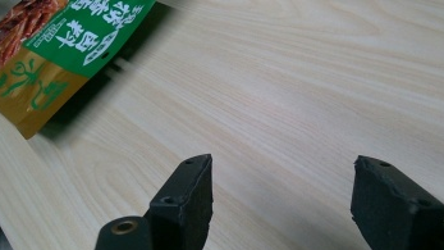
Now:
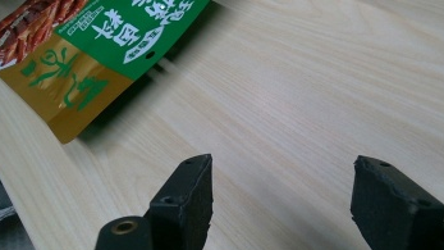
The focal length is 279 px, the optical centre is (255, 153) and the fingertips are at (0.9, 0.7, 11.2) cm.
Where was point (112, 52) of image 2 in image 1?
[74, 57]
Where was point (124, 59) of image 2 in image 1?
[84, 62]
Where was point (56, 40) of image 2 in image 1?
[25, 53]
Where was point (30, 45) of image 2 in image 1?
[1, 60]
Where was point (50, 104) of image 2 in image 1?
[19, 109]
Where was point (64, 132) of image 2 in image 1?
[28, 130]
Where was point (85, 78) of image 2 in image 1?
[50, 83]
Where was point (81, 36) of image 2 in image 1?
[46, 47]
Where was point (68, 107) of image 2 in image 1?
[34, 109]
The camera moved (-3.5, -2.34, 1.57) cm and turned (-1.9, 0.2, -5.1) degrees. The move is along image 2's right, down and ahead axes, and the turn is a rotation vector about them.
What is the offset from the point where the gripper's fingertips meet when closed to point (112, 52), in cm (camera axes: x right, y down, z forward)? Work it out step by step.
Same point in image 1: (74, 57)
Lens distortion: small
Corrected for the turn = (74, 57) rotated by (1.9, -0.2, 5.1) degrees = (80, 30)
Shift in x = 80 - 112 = -32 px
Pixels from centre = 80 - 255 = -175 px
Depth = (focal length · move right - pixels from centre · move ahead) / shift = (279 · (-3.5) - (-175) · 1.57) / (-32) = (-976.5 - (-274.75)) / (-32) = -701.75 / (-32) = 21.9 cm
Right of the camera = (x - centre x) · depth / focal length = (112 - 255) · 21.9 / 279 = -11.2 cm
Down from the camera = (y - centre y) · depth / focal length = (52 - 153) · 21.9 / 279 = -7.9 cm
Offset = (right, down, depth) - fingertips = (-11.2, -7.9, 21.9) - (0.9, 0.7, 11.2) = (-12.1, -8.6, 10.7) cm
Between the fingers? no
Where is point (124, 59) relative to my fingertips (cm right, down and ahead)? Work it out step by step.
Same point in image 1: (84, 62)
Lens distortion: small
Corrected for the turn = (84, 62) rotated by (1.9, -0.2, 5.1) degrees = (90, 36)
Shift in x = 90 - 124 = -34 px
Pixels from centre = 90 - 255 = -165 px
Depth = (focal length · move right - pixels from centre · move ahead) / shift = (279 · (-3.5) - (-165) · 1.57) / (-34) = (-976.5 - (-259.05)) / (-34) = -717.45 / (-34) = 21.1 cm
Right of the camera = (x - centre x) · depth / focal length = (124 - 255) · 21.1 / 279 = -9.9 cm
Down from the camera = (y - centre y) · depth / focal length = (59 - 153) · 21.1 / 279 = -7.1 cm
Offset = (right, down, depth) - fingertips = (-9.9, -7.1, 21.1) - (0.9, 0.7, 11.2) = (-10.8, -7.8, 9.9) cm
Between the fingers? no
